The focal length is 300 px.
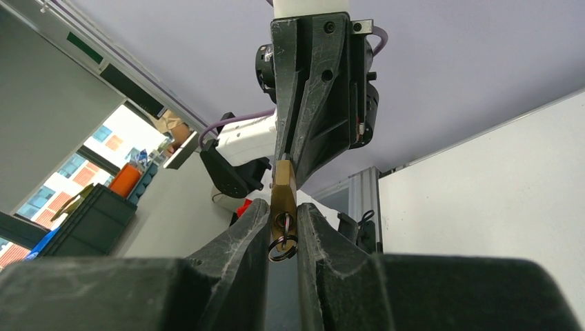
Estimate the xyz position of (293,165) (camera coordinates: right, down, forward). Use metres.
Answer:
(0.002, 0.001, 0.191)

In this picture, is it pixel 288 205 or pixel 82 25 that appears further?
pixel 82 25

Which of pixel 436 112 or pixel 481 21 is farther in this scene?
pixel 436 112

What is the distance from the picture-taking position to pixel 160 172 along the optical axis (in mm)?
2591

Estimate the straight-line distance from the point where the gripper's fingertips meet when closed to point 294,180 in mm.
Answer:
12

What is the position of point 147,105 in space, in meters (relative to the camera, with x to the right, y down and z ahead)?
(-0.446, -0.182, 0.928)

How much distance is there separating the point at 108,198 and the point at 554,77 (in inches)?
94.46

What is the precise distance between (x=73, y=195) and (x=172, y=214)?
0.740 metres

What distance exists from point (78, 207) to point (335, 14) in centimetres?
228.3

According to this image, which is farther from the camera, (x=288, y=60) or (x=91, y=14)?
(x=91, y=14)

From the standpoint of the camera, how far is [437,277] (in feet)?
0.105

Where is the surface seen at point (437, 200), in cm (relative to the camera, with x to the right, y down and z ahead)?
(32.5, 8.0, 65.6)

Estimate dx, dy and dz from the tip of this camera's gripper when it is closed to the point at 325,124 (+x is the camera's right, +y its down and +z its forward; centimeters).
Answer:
(2.9, -4.8, 7.4)

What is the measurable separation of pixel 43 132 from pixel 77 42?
0.870 metres

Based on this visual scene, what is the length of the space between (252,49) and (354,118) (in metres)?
0.496

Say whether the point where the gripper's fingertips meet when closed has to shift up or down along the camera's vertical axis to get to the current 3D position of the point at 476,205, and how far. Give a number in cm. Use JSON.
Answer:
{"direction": "down", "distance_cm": 6.4}

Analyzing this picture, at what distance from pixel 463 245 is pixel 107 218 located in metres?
2.188

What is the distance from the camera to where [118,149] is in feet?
8.775

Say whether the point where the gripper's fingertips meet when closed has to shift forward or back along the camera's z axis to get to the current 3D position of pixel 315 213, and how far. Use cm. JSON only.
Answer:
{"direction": "back", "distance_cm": 3.7}

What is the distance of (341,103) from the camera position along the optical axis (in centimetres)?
22.6

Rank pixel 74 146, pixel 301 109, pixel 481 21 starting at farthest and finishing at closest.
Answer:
pixel 74 146, pixel 481 21, pixel 301 109

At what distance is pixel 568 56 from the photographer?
0.578 m

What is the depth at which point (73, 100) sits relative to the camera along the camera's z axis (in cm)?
248.9

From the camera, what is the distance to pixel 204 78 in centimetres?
73.6

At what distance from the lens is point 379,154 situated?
32.62 inches

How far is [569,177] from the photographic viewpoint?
50.2 cm

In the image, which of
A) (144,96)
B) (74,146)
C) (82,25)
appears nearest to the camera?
(82,25)
